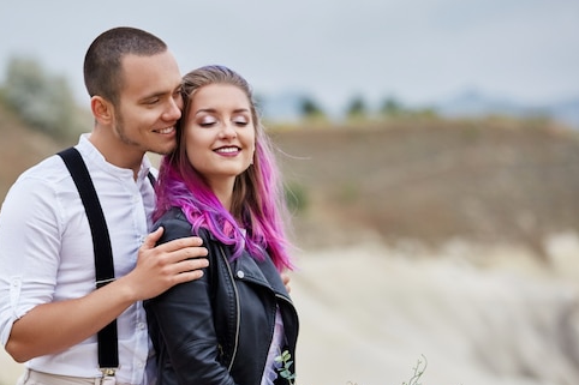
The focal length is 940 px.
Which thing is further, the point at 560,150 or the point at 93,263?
the point at 560,150

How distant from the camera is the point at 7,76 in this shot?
2363 cm

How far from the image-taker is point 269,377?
149 inches

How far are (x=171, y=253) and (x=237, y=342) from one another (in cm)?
42

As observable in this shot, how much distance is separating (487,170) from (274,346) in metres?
34.1

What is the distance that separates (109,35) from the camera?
383 centimetres

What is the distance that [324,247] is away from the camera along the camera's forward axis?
27998mm

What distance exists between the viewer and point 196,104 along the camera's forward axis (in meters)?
3.88

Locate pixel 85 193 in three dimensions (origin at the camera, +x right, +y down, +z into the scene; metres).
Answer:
(-0.80, 0.00, 3.66)

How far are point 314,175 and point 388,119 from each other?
6133mm

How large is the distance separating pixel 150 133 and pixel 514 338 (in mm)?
24005

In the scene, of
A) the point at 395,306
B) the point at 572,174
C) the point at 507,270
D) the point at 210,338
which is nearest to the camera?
the point at 210,338

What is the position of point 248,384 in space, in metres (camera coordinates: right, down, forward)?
(-0.16, 0.73, 3.58)

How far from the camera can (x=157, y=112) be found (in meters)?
3.75

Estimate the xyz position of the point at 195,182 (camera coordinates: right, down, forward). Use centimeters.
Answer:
(-38, -4, 380)

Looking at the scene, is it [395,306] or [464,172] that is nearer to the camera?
[395,306]

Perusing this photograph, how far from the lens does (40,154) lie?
2121cm

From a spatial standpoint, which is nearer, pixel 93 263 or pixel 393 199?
pixel 93 263

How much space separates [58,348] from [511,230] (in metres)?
31.5

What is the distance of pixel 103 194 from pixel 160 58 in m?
0.60

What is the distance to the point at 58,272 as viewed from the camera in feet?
12.0

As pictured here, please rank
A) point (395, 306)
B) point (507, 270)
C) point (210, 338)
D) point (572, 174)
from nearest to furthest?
point (210, 338)
point (395, 306)
point (507, 270)
point (572, 174)

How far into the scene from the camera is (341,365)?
17.2 metres
